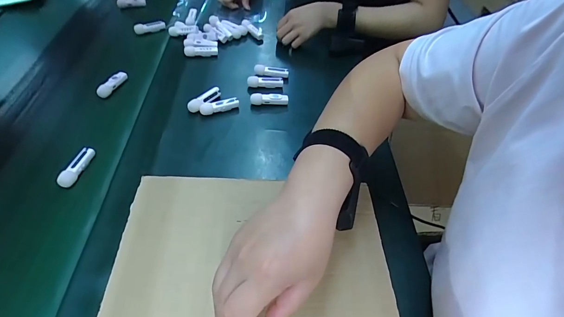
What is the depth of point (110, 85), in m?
0.57
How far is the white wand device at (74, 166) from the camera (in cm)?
44.8
